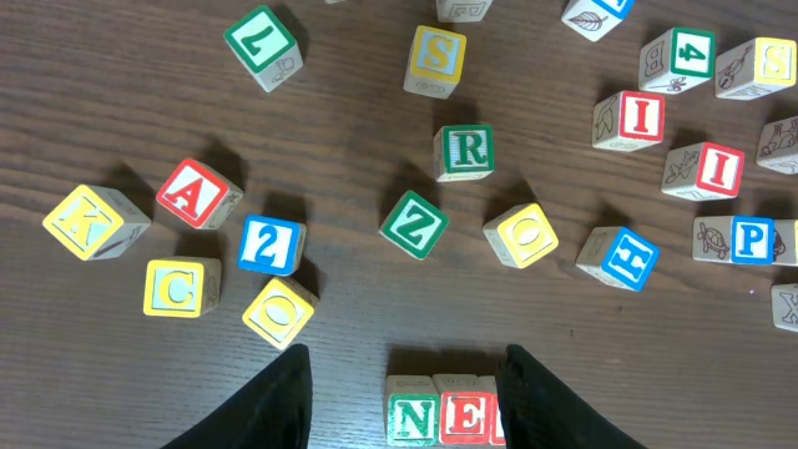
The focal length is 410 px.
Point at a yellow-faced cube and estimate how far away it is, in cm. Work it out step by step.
Location: (519, 232)
Edge pixels: (507, 212), (536, 261)
Span in the image = sqrt((536 - 507)**2 + (261 - 212)**2) = 57 px
Real span ~ 3.3 cm
Depth = focal length * real span / span in the image = 410 * 3.3 / 57 = 23.7 cm
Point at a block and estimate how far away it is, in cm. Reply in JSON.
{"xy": [95, 222], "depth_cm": 21.2}
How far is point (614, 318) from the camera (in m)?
0.28
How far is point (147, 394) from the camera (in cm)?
24.3
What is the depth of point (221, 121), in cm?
25.0
